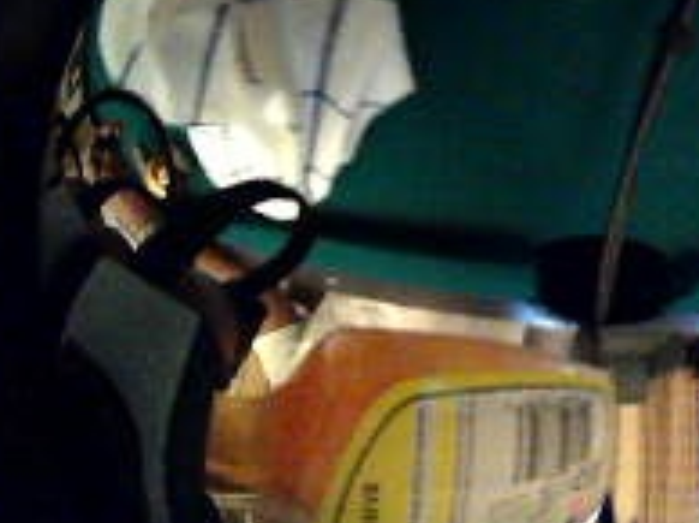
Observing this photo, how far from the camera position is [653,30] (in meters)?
0.03

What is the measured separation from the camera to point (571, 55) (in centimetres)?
6.0

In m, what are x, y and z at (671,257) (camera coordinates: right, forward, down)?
(0.217, 0.099, 0.009)

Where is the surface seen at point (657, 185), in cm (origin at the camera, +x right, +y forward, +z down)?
(15.6, 7.5, -3.5)

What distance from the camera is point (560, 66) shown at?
0.221 feet

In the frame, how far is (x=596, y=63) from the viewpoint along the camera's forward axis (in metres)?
0.06

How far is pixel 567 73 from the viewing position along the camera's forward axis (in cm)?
6.8

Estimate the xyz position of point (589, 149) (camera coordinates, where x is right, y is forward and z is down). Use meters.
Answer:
(0.112, 0.089, -0.054)

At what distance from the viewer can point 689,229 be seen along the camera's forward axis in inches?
2.97

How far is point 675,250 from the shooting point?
93 millimetres

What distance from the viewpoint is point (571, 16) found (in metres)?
0.05

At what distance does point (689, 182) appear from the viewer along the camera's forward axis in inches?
2.30
